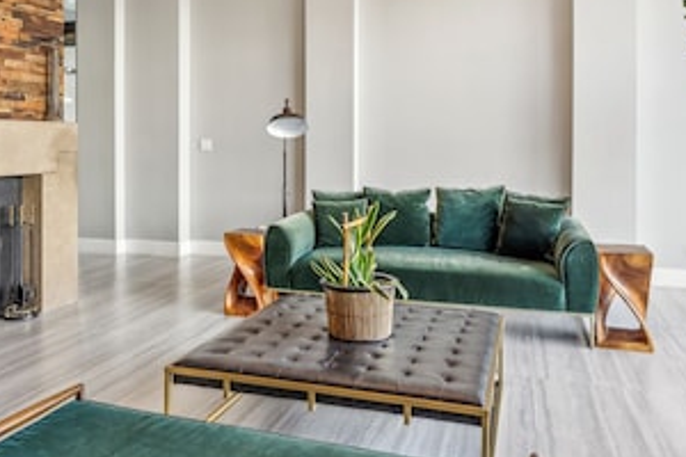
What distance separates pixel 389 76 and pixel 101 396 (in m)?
4.02

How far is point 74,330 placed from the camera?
417cm

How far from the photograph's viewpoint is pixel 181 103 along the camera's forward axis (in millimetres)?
6627

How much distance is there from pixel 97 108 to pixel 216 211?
177 cm

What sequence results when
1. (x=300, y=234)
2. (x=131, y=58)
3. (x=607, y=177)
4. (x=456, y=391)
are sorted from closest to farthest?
(x=456, y=391)
(x=300, y=234)
(x=607, y=177)
(x=131, y=58)

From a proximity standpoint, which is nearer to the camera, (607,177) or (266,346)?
(266,346)

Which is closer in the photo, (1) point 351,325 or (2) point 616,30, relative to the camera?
(1) point 351,325

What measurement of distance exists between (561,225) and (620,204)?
4.25ft

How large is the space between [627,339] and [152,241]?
15.7 ft

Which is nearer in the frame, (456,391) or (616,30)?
(456,391)

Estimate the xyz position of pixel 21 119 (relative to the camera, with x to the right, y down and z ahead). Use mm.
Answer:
(-2324, -797, 4408)

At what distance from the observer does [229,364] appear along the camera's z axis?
243 cm

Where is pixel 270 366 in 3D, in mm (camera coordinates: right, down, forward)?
(-269, 490, 2399)

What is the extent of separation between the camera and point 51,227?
4.56m

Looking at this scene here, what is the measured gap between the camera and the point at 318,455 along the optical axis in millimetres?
1686

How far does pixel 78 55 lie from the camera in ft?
22.1

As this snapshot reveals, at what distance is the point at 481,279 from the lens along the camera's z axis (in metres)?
4.07

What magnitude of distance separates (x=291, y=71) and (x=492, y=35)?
6.67 ft

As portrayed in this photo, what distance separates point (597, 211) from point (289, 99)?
309cm

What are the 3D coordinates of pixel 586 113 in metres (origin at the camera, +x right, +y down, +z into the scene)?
(2.06, -1.01, 5.40)

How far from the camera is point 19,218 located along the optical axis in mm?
4433

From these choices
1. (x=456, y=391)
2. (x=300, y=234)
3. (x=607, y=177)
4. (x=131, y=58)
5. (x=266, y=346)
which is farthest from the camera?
(x=131, y=58)

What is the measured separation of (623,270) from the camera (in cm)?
403
